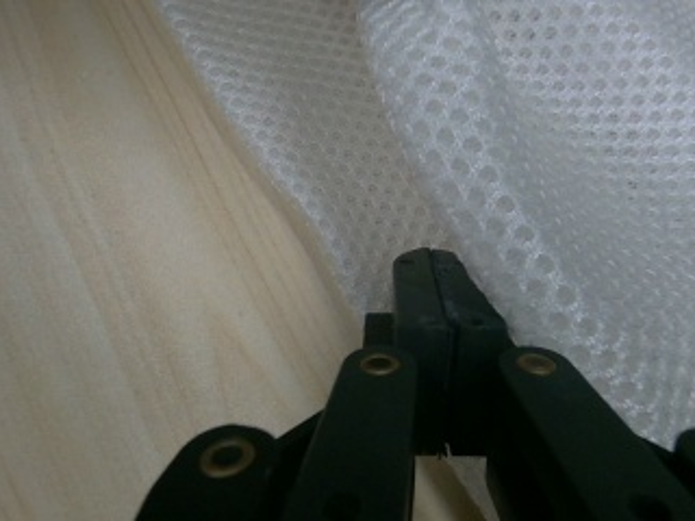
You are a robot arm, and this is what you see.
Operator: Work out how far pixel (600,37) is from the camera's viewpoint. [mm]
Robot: 104mm
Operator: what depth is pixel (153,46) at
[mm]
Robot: 125mm
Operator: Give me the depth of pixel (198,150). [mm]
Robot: 120mm
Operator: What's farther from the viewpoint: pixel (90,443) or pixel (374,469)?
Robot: pixel (90,443)
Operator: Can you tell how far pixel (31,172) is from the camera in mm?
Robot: 119mm
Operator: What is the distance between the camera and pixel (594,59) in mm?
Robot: 103mm
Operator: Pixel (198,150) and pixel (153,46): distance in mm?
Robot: 31mm
